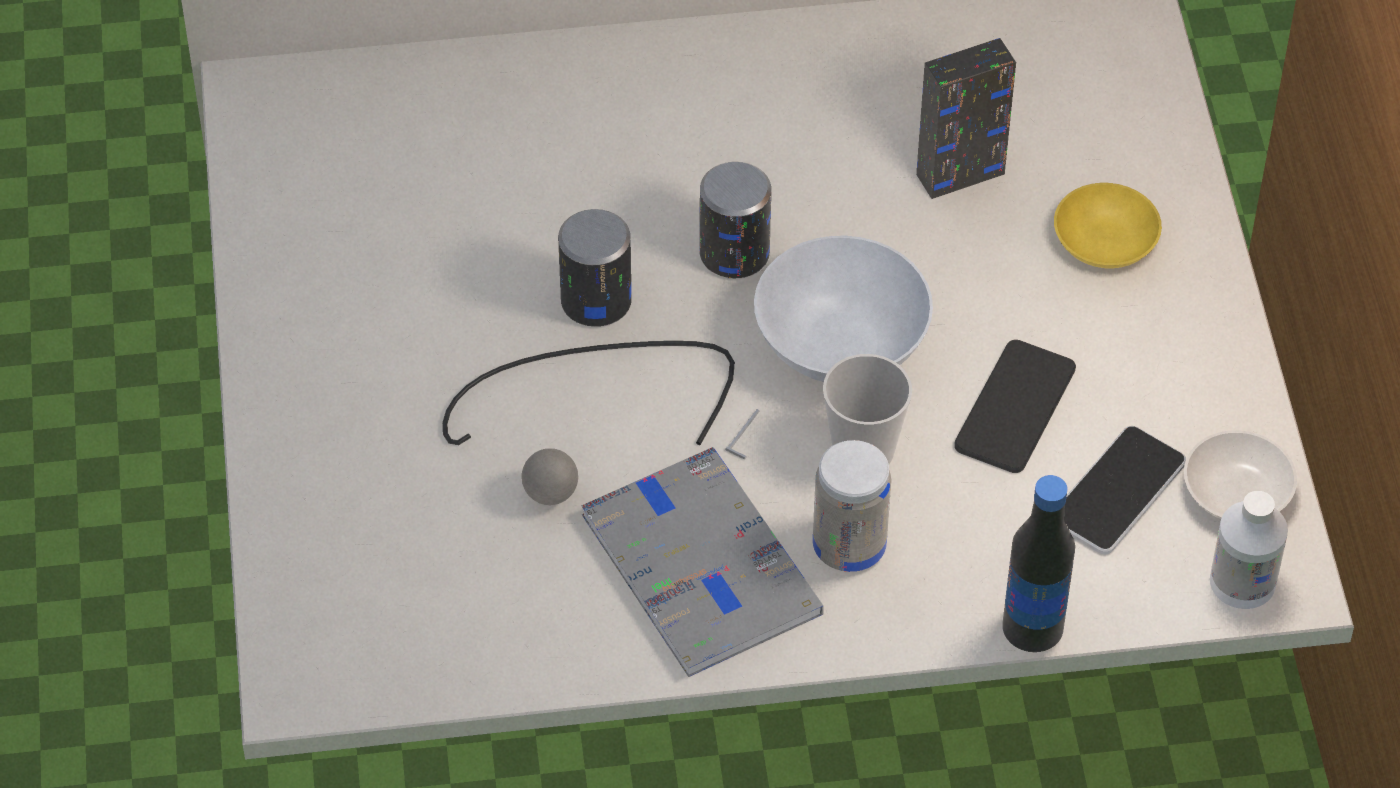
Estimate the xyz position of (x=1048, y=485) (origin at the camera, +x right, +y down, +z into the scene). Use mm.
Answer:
(324, 85, 3460)

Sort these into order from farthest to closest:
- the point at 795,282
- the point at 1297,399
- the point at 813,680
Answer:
the point at 1297,399 > the point at 795,282 > the point at 813,680

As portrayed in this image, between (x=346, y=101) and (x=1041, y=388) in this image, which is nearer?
(x=1041, y=388)

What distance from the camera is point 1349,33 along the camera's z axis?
13.292ft

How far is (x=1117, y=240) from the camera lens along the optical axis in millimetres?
3935

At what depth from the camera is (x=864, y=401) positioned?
148.06 inches

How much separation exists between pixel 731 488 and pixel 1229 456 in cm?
50.5

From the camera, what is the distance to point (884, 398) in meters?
3.75

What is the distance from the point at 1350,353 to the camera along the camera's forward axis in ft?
13.72

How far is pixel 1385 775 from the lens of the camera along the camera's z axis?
4.21 meters

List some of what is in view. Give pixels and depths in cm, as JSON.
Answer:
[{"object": "ball", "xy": [549, 476], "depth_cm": 368.7}, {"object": "bowl", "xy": [1107, 225], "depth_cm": 394.8}]

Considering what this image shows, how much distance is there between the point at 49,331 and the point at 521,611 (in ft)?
4.78

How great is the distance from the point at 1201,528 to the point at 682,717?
101.4 centimetres

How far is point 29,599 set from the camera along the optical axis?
4646 millimetres

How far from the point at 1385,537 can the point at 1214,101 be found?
1191mm

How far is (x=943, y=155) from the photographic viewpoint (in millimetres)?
3923

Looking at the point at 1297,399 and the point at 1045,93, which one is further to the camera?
the point at 1297,399

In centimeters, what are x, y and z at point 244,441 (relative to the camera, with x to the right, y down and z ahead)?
(-46.2, 4.8, 377.6)
